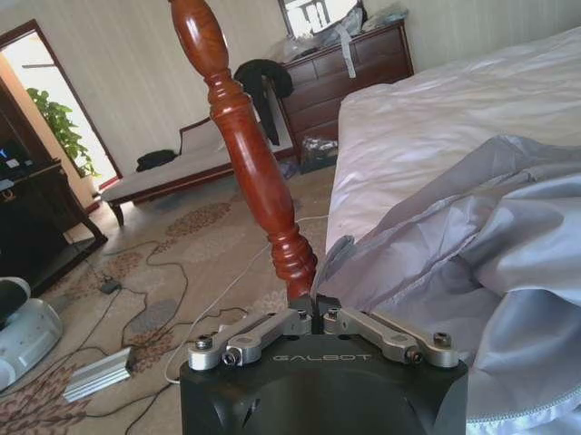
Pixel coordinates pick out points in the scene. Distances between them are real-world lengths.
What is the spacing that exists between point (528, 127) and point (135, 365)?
1546mm

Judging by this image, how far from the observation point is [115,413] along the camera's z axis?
49.08 inches

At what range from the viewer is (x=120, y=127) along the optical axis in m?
3.976

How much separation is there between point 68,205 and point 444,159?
3435 mm

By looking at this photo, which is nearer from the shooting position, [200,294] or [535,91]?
[535,91]

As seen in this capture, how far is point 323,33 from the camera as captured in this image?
2.963 m

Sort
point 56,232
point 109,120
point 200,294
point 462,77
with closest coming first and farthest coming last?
point 462,77 → point 200,294 → point 56,232 → point 109,120

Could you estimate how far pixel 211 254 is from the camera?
2225 mm

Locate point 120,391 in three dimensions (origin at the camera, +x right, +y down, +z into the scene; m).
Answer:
(-0.649, 0.643, 1.341)

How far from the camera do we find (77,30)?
3594mm

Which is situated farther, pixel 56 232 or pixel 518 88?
pixel 56 232

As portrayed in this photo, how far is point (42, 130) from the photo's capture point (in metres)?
4.522

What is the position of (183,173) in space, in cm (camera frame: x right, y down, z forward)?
(-100.6, -45.4, 332.2)

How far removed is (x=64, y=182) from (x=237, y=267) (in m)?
2.115

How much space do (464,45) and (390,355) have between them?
3.860 m

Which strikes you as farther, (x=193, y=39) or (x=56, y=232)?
(x=56, y=232)

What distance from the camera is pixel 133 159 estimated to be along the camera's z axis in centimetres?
412.6

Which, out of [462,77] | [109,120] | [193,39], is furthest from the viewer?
[109,120]

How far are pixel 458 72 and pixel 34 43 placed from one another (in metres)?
4.517

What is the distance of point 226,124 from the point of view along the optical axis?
69.8 centimetres

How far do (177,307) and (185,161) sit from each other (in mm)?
1997

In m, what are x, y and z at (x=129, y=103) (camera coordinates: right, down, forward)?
(-1.762, -1.287, 3.851)

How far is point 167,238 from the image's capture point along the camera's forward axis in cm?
278.0
